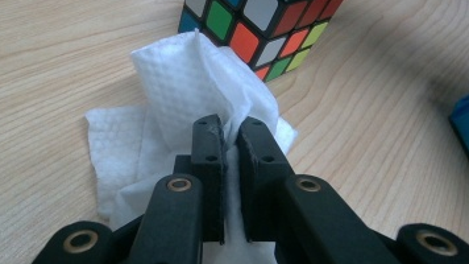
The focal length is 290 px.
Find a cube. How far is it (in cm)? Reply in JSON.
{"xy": [262, 13], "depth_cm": 11.2}
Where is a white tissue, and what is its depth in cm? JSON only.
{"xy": [127, 155], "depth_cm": 10.6}
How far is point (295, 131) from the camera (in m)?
0.14
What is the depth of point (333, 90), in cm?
17.8
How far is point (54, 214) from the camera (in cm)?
9.9
